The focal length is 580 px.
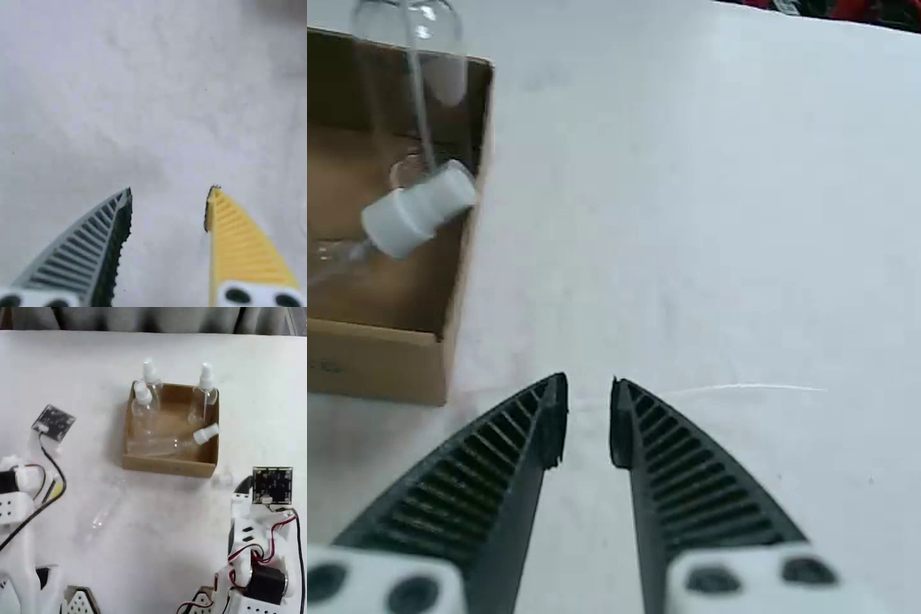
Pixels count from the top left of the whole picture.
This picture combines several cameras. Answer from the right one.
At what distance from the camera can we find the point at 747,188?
36.4 cm

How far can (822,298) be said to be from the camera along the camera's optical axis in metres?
0.33

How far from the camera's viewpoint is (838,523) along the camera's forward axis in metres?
0.25

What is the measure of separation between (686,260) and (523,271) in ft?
0.30

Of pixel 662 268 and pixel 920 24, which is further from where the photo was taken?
pixel 920 24

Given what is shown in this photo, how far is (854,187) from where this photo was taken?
0.39 meters

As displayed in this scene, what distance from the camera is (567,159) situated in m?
0.34

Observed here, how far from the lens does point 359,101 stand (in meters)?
0.30

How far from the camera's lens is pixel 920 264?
0.36 metres

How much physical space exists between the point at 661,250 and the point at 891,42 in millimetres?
361

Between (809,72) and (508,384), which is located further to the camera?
(809,72)

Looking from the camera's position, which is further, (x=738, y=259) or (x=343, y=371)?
(x=738, y=259)

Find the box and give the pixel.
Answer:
(343, 352)

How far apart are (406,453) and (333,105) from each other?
187mm

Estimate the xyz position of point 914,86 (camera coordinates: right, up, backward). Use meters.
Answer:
(0.250, 0.183, -0.482)

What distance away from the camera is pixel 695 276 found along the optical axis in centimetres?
31.4

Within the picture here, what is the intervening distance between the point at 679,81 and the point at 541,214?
17.2cm

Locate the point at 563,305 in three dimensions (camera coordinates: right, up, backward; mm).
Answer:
(-25, 1, -283)
